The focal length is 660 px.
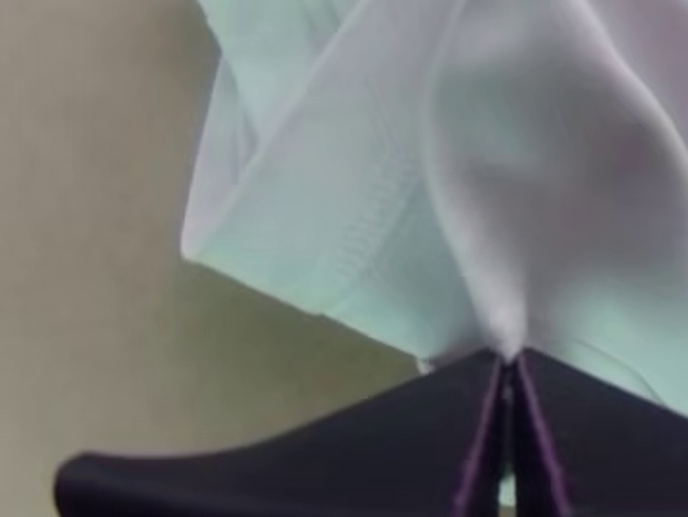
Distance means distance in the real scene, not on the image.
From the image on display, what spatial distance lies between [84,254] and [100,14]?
0.183 ft

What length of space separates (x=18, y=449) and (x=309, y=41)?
114mm

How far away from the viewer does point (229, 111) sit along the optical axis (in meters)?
0.142

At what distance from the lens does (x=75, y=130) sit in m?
0.142

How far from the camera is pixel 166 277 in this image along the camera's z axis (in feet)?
0.467

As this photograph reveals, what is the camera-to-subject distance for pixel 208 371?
14.2 centimetres

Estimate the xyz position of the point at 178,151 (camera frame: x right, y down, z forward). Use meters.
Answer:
(-0.038, -0.023, 0.144)

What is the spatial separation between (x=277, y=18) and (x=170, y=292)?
6.3 cm

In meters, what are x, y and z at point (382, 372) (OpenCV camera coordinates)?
(0.008, 0.025, 0.145)

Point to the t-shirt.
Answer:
[627,184]

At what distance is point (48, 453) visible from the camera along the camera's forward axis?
5.42 inches

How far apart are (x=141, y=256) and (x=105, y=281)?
0.010m

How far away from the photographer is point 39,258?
0.140 m

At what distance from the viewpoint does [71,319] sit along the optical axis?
0.458 ft

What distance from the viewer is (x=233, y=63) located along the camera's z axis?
0.133 meters
